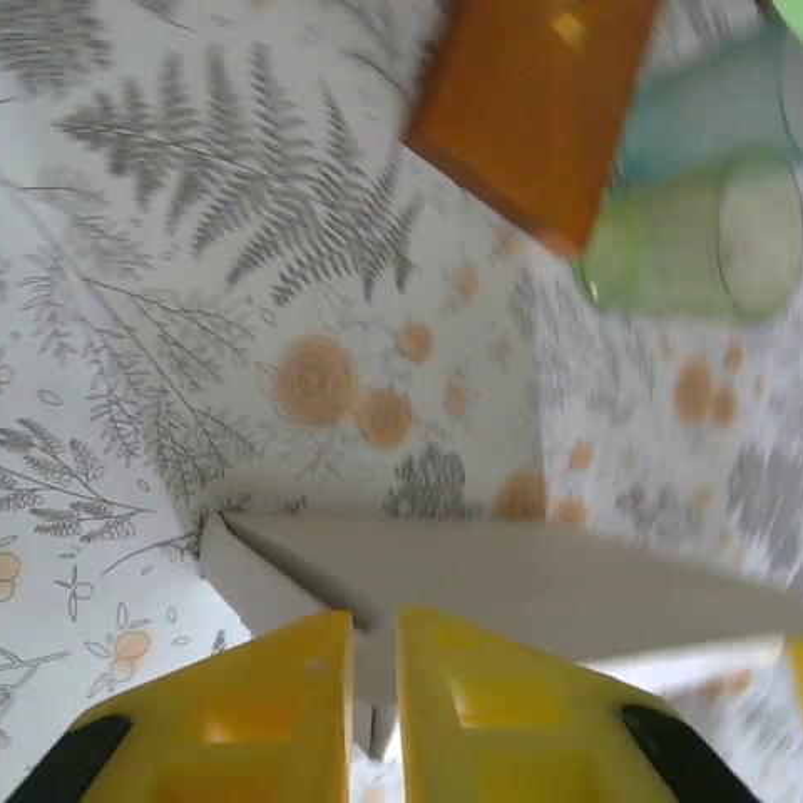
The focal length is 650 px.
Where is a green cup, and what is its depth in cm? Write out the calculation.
Pixel: (705, 243)
Edge pixels: (689, 176), (689, 315)
Apparent size = 315 − 176 = 139 px
True size ≈ 6.6 cm
Depth = focal length × true size / apparent size = 650 × 6.6 / 139 = 30.9 cm
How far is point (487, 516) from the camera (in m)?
0.35
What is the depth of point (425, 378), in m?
0.32
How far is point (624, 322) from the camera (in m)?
0.40
